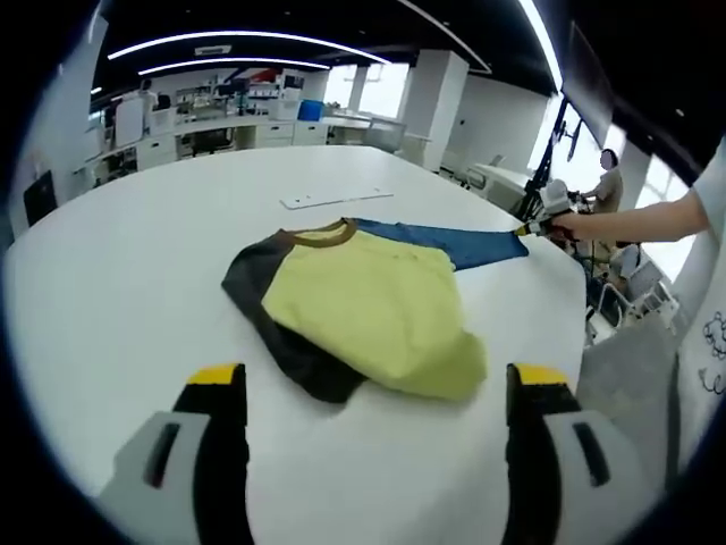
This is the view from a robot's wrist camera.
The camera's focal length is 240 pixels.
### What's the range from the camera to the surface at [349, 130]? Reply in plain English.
The distance between the lens and the surface at [349, 130] is 290.3 centimetres.

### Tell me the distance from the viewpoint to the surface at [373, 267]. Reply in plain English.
The range from the camera to the surface at [373, 267] is 34.0 centimetres.

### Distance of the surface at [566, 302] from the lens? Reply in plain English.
The estimated depth of the surface at [566, 302] from the camera is 39.7 centimetres.

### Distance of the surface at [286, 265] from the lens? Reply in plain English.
The z-distance from the camera to the surface at [286, 265] is 30.6 centimetres.

